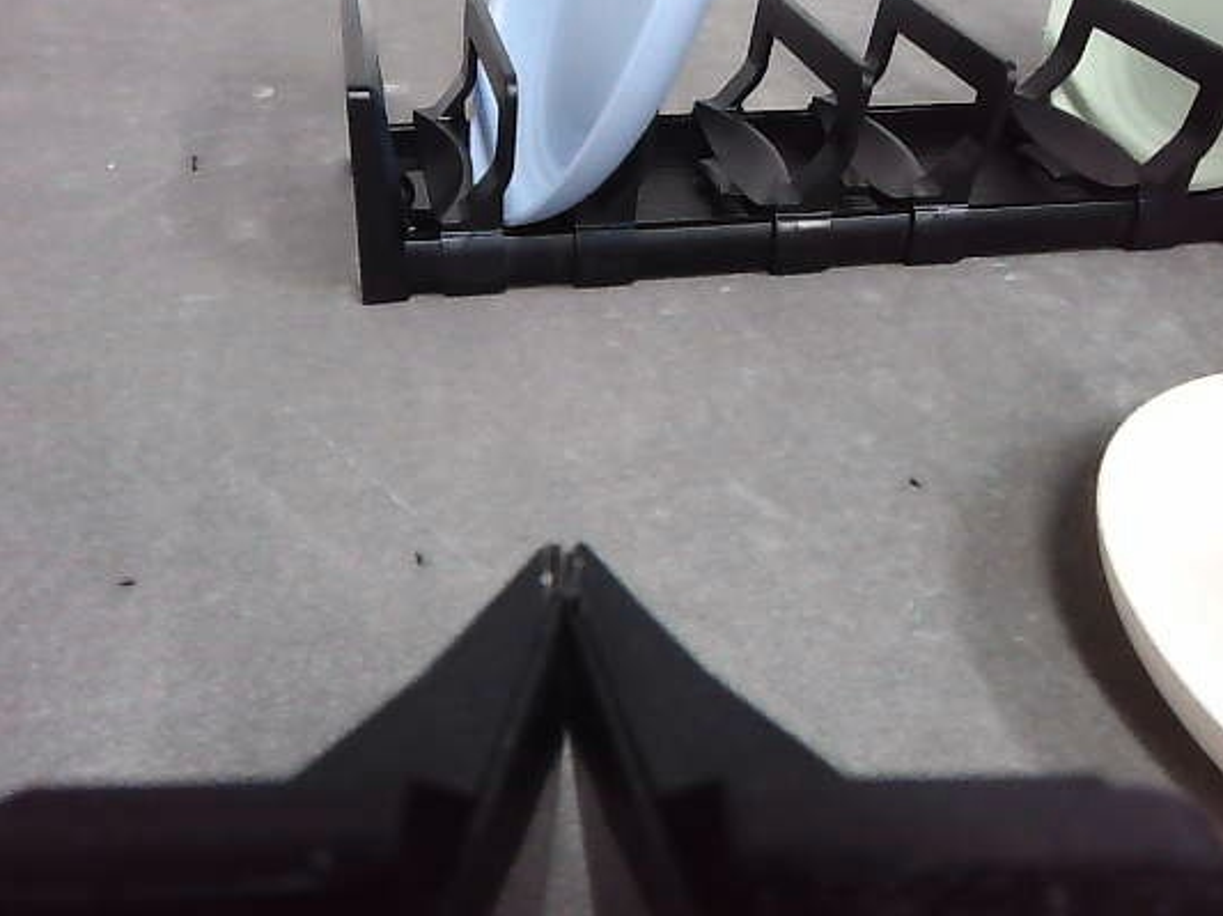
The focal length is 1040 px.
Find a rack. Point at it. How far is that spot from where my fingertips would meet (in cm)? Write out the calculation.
Where the fingertips would meet: at (562, 579), depth ≈ 13.3 cm
Rack: at (838, 182), depth ≈ 40.0 cm
Forward = object depth - fingertip depth = 40.0 - 13.3 = 26.7 cm
Right of the fingertips ≈ 10.6 cm
Down from the fingertips ≈ -9.8 cm
Straight-line distance = √(forward² + right² + down²) = √(26.7² + 10.6² + (-9.8)²) = 30.4 cm
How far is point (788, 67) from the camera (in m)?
0.595
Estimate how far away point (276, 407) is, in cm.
32.2
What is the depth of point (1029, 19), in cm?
69.3
